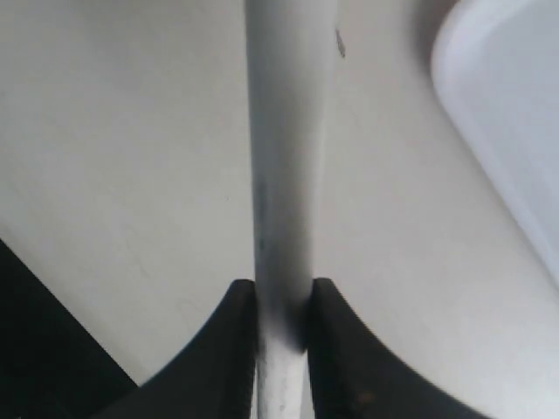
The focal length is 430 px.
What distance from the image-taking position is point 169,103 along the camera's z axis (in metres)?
0.21

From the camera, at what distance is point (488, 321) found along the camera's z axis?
223mm

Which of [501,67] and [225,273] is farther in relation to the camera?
[225,273]

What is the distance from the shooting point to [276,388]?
111 mm

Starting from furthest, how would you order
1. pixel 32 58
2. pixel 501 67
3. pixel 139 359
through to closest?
1. pixel 139 359
2. pixel 32 58
3. pixel 501 67

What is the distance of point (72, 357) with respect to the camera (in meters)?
0.28

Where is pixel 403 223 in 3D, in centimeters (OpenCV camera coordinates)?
(6.1, 1.4, 21.0)

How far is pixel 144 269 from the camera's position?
0.24 metres

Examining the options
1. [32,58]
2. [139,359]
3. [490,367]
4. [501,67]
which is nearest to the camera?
[501,67]

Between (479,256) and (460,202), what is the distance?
3.0cm

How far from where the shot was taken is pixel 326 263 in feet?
0.74

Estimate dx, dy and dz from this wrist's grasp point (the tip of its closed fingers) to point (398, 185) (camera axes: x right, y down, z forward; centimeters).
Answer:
(5.5, -3.7, 8.3)

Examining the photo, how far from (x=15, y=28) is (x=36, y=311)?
0.540 feet

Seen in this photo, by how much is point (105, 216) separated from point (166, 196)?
1.52 inches

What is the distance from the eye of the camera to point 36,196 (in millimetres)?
239

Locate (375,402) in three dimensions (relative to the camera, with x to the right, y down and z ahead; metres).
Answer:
(0.014, 0.031, 0.064)

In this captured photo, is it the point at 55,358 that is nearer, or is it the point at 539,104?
the point at 539,104

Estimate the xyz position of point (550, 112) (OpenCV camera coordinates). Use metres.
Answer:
(0.113, -0.034, 0.180)

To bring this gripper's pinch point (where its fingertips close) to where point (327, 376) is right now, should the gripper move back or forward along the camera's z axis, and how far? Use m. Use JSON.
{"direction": "back", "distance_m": 0.035}

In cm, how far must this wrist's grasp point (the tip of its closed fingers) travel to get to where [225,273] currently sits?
12.2

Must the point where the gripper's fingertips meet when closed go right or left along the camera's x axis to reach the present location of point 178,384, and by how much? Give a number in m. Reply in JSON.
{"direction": "left", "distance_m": 0.017}

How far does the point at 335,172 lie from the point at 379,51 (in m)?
0.06

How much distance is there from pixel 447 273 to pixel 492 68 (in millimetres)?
99

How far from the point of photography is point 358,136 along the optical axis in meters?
0.20

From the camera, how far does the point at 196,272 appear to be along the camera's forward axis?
0.24m

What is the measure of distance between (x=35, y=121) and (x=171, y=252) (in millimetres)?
96

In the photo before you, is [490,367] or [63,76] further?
[490,367]
